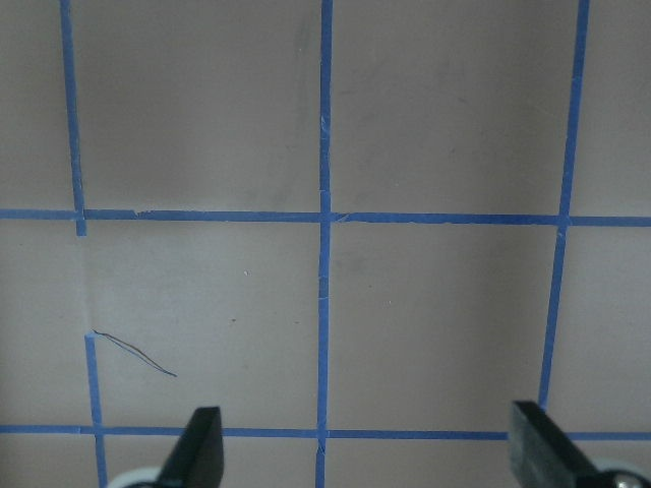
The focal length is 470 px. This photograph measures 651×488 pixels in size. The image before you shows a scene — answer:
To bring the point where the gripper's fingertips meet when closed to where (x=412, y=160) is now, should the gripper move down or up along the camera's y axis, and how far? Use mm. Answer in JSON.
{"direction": "up", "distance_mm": 140}

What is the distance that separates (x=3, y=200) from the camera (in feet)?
1.54

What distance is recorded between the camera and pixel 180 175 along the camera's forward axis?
46.6cm

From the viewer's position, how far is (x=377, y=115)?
45.4 cm

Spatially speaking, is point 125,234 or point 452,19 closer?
point 452,19

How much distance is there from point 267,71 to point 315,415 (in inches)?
14.15

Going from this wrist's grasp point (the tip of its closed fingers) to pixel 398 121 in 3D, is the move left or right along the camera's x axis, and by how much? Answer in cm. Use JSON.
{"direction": "right", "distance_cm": 5.6}

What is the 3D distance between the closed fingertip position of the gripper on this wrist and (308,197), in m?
0.33

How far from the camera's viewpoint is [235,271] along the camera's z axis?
0.48m

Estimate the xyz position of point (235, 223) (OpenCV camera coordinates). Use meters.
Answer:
(-0.093, -0.021, 0.475)

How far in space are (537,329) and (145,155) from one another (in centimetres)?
43.7

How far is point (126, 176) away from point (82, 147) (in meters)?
0.05

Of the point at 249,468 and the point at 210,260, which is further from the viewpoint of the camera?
the point at 249,468

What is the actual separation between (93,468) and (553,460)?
1.838ft

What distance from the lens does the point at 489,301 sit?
490mm

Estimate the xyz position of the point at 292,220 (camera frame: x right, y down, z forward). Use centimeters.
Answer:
(-3.5, -2.4, 47.4)

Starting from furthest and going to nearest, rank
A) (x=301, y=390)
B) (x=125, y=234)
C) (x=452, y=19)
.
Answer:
1. (x=301, y=390)
2. (x=125, y=234)
3. (x=452, y=19)

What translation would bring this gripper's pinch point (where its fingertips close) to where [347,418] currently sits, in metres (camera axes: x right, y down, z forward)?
(0.010, 0.133, 0.357)

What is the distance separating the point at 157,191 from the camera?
46.9cm

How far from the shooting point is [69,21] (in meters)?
0.44

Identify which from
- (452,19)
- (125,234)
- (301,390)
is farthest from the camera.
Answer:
(301,390)

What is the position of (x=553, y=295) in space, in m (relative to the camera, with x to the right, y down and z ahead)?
(0.234, 0.053, 0.489)

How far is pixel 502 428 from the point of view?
0.52m

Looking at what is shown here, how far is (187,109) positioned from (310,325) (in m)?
0.25

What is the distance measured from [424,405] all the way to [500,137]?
0.29 meters

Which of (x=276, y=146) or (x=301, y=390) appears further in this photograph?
(x=301, y=390)

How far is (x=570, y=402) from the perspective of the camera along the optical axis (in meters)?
0.51
